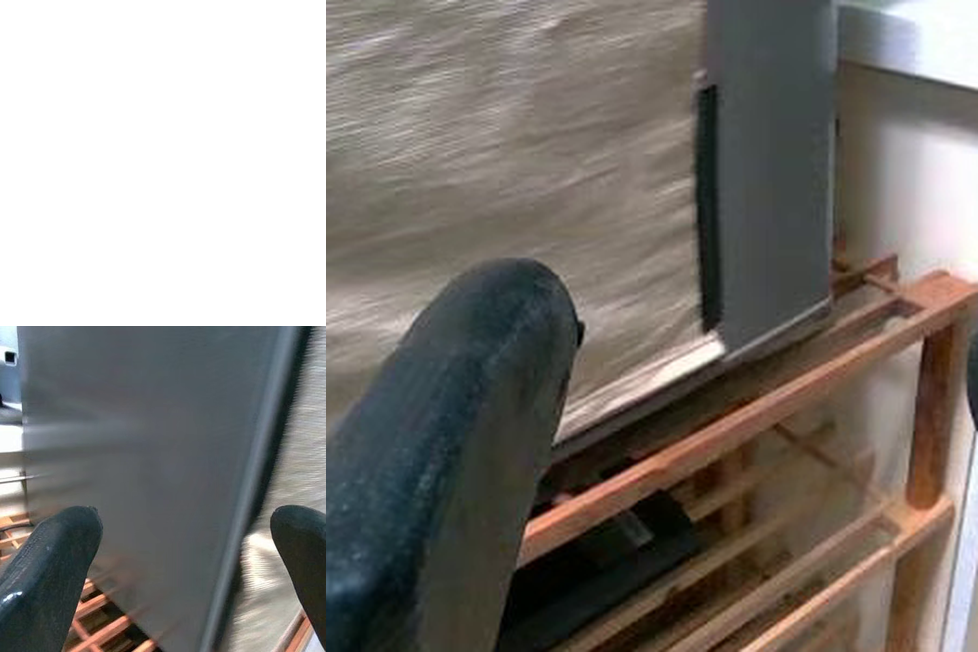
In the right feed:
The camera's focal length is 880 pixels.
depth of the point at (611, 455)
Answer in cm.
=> 42.5 cm.
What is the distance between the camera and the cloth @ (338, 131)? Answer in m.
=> 0.280 m.
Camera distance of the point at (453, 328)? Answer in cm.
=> 8.1 cm.
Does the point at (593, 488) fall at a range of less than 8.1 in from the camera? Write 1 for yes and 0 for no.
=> 0
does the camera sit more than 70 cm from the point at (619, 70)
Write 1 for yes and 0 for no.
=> 0
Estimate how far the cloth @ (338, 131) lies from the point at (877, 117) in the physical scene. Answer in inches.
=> 14.8 in.
